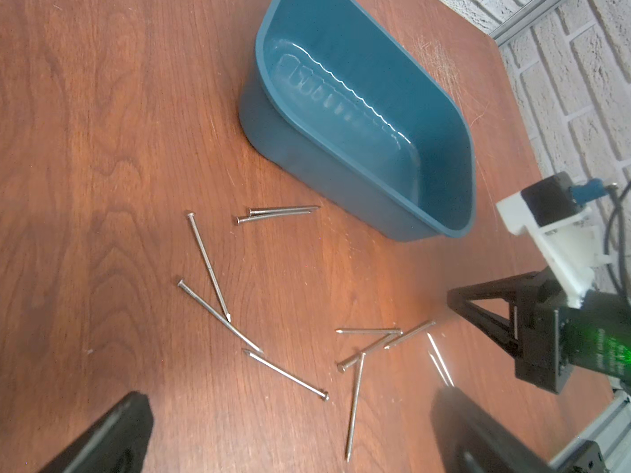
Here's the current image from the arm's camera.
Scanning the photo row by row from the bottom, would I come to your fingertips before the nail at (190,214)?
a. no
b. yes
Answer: b
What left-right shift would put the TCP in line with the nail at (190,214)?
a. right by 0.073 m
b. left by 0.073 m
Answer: b
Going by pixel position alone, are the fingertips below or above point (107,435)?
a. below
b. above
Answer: b
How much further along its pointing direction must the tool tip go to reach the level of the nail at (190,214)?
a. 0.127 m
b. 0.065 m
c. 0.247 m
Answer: a
